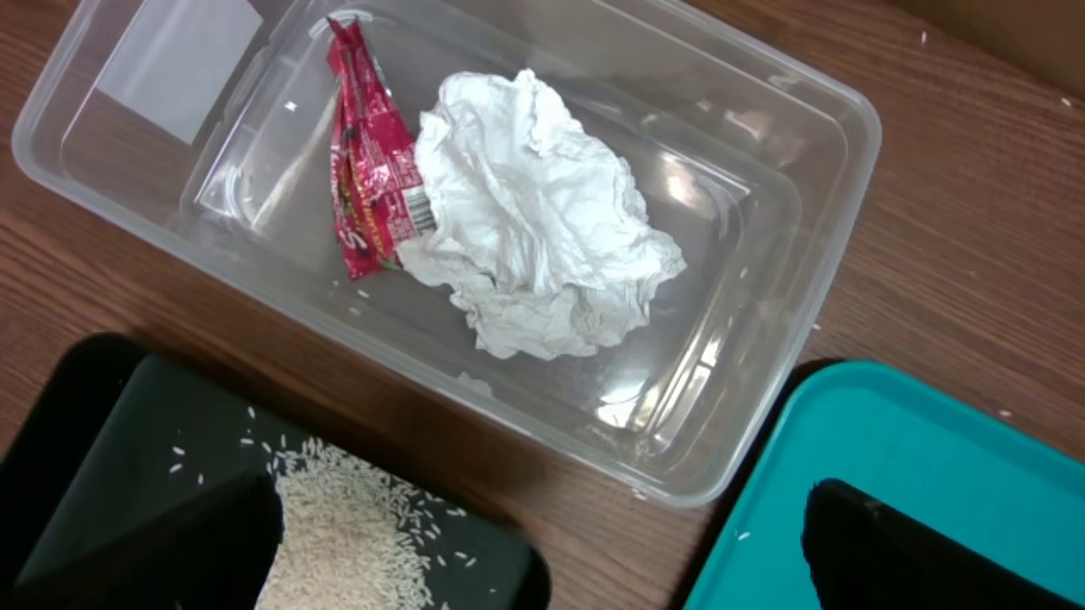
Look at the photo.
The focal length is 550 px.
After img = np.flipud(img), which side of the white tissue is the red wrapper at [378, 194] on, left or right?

Left.

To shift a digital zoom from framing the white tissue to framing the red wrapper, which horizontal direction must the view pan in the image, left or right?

Left.

